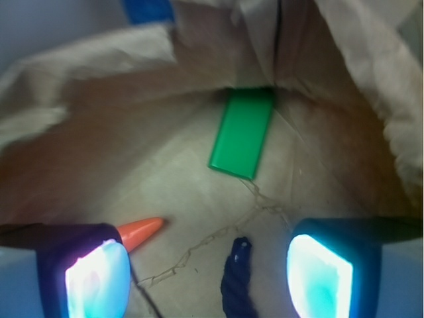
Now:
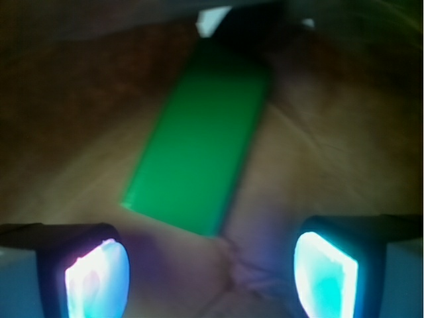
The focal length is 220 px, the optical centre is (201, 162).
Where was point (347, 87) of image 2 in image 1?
[320, 109]
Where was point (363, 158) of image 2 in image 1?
[326, 146]
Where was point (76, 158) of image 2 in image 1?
[172, 139]
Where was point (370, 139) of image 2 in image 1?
[330, 136]
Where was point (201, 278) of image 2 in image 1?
[239, 202]
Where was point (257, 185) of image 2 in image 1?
[269, 157]
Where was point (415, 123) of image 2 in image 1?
[355, 130]
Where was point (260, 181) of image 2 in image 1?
[271, 155]
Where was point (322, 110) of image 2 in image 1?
[306, 120]
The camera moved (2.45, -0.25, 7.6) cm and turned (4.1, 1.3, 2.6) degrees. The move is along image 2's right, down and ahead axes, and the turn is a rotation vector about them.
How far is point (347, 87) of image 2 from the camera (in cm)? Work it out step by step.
Same point in image 1: (320, 109)
Lens distortion: too large to triangulate
Estimated depth ~ 7.4 cm
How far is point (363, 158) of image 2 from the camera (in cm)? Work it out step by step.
Same point in image 1: (326, 146)
Lens distortion: too large to triangulate
Estimated depth ~ 7.8 cm
